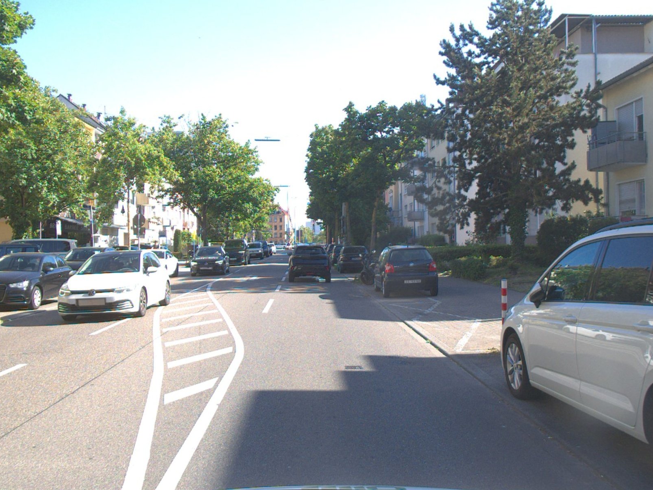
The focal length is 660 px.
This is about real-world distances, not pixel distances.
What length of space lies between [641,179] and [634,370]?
25.3 m

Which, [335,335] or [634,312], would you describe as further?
[335,335]

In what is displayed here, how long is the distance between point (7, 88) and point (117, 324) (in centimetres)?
487

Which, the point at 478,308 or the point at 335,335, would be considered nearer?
the point at 335,335

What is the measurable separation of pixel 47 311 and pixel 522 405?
13.9 m

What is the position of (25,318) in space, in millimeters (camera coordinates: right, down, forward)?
(-7060, 1642, 15407)

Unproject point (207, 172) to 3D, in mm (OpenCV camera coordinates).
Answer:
(-9303, -5385, 51399)

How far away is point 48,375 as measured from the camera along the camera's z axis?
7860 mm

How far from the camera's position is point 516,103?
2311 cm

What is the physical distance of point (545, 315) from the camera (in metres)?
6.02

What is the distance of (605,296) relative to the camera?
5038mm

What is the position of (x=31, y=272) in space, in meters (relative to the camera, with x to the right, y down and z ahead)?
(-7.78, 0.70, 17.30)

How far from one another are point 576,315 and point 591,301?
0.21 meters

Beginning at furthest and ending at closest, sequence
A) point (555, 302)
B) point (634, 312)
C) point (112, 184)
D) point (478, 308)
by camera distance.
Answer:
point (112, 184) > point (478, 308) > point (555, 302) > point (634, 312)

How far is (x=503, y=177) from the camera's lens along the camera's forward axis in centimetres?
2719

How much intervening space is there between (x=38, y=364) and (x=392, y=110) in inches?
747

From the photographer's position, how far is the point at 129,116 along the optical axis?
95.4 feet

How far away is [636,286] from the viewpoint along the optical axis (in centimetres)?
459

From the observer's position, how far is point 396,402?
6514mm

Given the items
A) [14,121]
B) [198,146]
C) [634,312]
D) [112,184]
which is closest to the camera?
[634,312]

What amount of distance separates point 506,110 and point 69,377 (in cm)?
1941

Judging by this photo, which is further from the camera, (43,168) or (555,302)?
(43,168)

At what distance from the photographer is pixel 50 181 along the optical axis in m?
36.7
